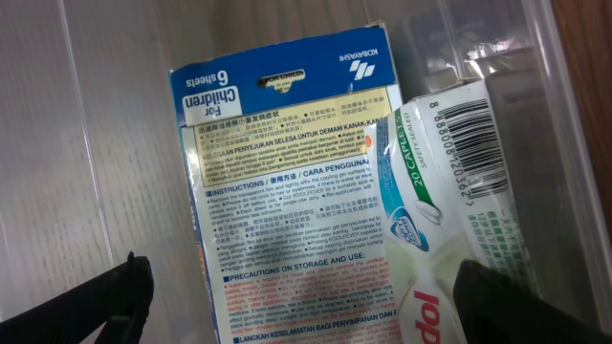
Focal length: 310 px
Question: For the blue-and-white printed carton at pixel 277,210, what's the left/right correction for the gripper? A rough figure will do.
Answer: About 0.01 m to the left, I think.

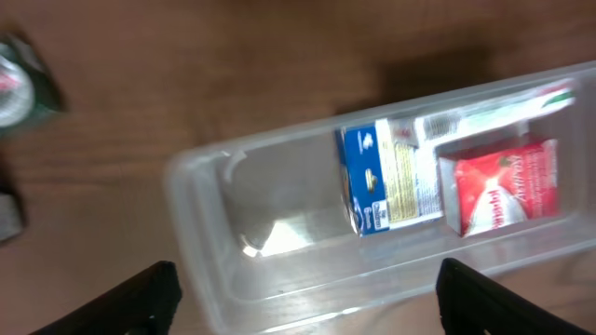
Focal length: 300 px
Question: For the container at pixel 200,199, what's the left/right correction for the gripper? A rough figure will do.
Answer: About 0.09 m to the left, I think.

